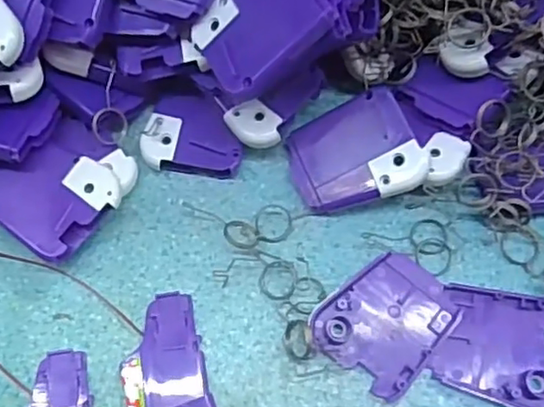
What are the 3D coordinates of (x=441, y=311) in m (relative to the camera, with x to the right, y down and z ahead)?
(0.079, 0.051, 0.300)

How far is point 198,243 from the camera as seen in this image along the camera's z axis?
31.3 cm

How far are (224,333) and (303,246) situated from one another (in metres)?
0.058

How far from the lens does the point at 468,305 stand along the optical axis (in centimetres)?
30.3

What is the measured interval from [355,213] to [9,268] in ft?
0.573

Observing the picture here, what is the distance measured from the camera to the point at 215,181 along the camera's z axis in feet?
1.071

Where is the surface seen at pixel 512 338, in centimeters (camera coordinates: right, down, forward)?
(11.1, 6.3, 29.8)

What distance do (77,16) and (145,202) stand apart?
0.095 m

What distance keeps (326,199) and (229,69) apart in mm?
83

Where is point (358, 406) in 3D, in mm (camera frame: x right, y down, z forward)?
(39, 93, 289)

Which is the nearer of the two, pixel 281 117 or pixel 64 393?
pixel 64 393

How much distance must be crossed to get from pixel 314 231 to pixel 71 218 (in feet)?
0.387

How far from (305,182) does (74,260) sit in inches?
4.76

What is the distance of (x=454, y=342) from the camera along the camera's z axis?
0.298m

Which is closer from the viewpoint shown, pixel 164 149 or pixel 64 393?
pixel 64 393

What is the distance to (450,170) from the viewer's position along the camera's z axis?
1.013ft

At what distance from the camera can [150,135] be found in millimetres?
320

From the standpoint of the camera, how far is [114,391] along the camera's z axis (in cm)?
28.9

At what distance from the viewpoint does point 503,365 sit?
0.295 m

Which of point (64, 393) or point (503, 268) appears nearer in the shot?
point (64, 393)

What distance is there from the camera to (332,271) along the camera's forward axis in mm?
310
